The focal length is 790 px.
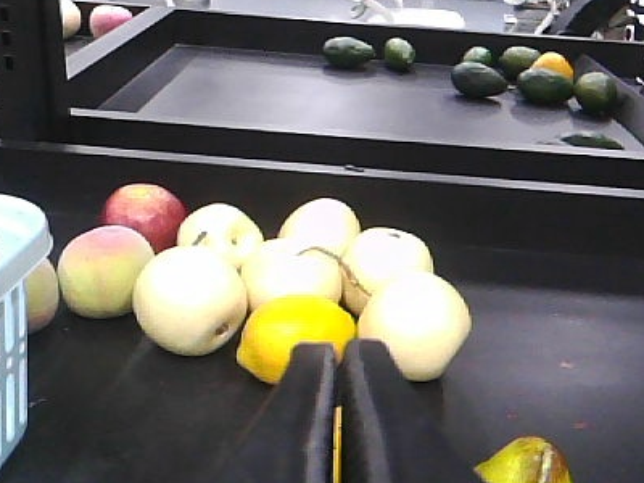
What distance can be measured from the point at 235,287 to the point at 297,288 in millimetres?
48

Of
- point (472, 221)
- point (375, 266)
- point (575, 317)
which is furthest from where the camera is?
point (472, 221)

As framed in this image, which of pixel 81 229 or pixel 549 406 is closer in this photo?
pixel 549 406

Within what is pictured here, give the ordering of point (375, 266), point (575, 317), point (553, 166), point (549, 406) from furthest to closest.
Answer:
1. point (553, 166)
2. point (575, 317)
3. point (375, 266)
4. point (549, 406)

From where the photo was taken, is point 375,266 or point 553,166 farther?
point 553,166

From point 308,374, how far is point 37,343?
573 mm

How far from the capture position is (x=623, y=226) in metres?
0.81

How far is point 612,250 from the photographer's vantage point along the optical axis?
82.7cm

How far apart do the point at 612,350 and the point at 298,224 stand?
286 mm

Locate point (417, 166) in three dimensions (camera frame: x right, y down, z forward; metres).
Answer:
(0.110, -0.087, 0.916)

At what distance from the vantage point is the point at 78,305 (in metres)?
0.65

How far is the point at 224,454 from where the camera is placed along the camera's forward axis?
0.53 meters

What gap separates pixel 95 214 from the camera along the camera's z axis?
856 mm

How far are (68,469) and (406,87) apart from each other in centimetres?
103.4

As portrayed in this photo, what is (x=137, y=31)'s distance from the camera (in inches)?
53.81

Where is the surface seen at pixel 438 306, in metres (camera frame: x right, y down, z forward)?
(0.085, 0.048, 0.586)

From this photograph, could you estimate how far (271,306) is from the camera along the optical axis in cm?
59.4

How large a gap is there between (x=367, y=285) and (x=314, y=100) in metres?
0.70

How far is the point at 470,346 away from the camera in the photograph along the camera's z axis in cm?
66.0

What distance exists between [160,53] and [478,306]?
0.97m

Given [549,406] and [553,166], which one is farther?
[553,166]

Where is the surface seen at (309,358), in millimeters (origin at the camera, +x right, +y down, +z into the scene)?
(-2, 16, 113)

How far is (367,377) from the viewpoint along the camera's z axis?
104 mm
